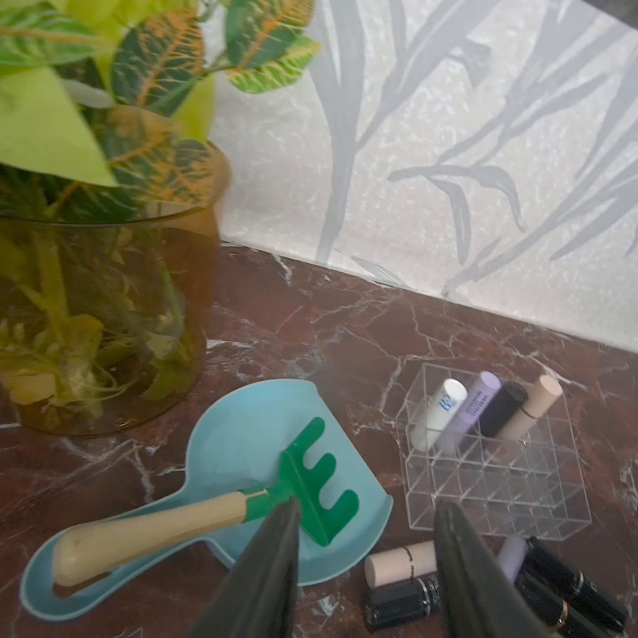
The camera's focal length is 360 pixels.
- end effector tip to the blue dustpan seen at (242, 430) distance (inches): 9
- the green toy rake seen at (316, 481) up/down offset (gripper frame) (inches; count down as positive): 5
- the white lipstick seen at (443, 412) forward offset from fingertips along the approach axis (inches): 6
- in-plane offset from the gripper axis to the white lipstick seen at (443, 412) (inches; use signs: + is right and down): [2, 4]
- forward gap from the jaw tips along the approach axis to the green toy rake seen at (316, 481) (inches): 5
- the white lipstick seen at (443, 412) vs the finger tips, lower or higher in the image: higher
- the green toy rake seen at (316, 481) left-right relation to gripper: left
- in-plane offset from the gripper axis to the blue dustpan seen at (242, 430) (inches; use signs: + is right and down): [-4, 5]
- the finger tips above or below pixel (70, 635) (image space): above
